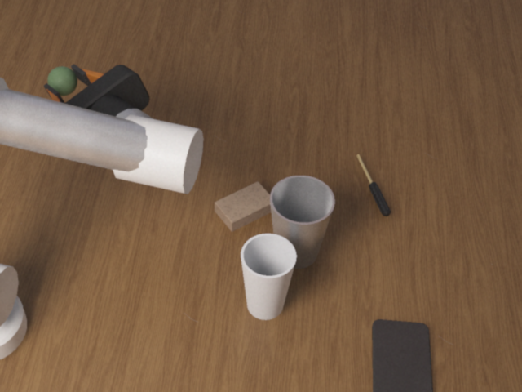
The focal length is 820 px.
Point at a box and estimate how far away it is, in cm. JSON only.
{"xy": [244, 206], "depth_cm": 118.1}
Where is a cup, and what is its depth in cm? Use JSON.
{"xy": [303, 208], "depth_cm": 113.6}
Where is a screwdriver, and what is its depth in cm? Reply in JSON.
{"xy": [376, 192], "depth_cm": 121.9}
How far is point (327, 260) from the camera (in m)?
1.149
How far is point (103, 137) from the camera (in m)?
0.897
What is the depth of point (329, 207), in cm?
108.5
